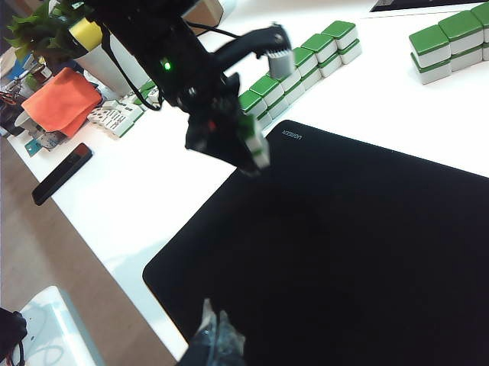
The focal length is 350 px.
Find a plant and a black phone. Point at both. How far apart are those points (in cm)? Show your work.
Plant: at (43, 31), depth ~ 74.9 cm
Black phone: at (62, 174), depth ~ 73.5 cm
Offset in the image plane ~ 31.2 cm
Depth offset = 74.9 - 73.5 = 1.4 cm
Straight-line distance = sqrt(offset in the image plane**2 + depth offset**2) = sqrt(31.2**2 + 1.4**2) = 31.2 cm
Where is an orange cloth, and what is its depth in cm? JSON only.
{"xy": [60, 102], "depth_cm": 84.6}
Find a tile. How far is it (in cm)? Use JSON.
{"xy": [257, 146], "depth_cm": 35.1}
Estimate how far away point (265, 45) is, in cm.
29.5
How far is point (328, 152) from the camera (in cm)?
41.3
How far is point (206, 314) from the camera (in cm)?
35.2
